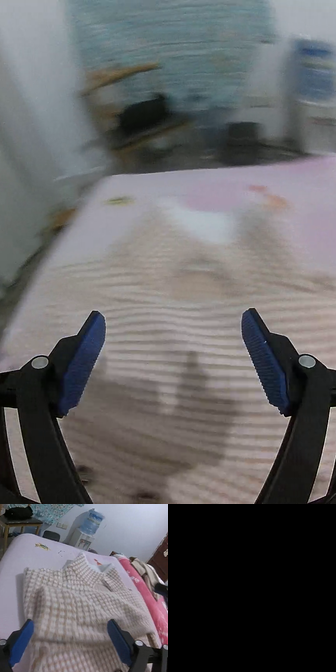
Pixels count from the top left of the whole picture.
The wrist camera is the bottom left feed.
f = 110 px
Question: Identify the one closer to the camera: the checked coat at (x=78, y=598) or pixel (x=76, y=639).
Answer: pixel (x=76, y=639)

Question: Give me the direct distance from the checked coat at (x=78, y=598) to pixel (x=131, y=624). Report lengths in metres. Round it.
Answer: 0.16 m

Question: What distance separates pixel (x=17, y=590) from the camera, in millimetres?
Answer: 205 mm

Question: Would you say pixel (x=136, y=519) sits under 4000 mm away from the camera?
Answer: yes

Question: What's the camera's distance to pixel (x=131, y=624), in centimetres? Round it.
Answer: 25 cm

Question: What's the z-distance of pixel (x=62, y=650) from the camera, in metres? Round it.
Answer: 0.14 m

